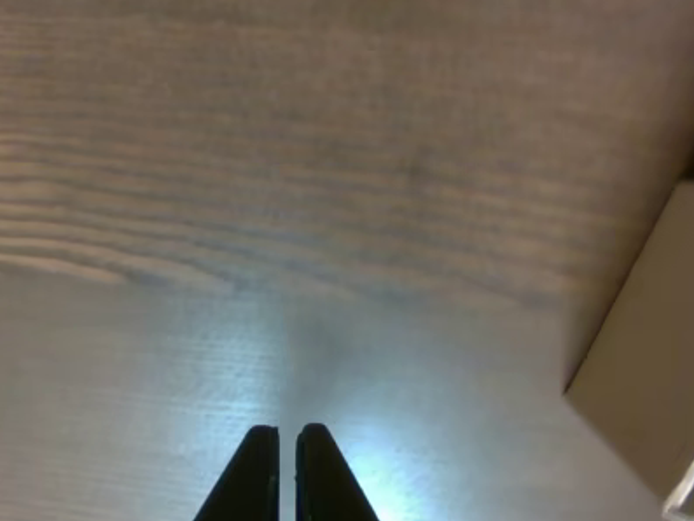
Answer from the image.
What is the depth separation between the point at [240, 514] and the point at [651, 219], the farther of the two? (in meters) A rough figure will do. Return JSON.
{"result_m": 0.26}

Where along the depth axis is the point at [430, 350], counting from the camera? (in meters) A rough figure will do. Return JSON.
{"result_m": 0.33}

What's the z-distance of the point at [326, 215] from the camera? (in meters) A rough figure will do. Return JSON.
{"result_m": 0.31}

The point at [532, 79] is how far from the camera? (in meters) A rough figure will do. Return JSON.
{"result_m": 0.31}

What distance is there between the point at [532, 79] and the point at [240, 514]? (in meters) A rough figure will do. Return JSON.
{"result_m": 0.29}

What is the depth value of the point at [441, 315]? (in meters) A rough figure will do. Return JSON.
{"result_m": 0.33}

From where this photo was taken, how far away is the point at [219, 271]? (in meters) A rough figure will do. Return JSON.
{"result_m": 0.31}

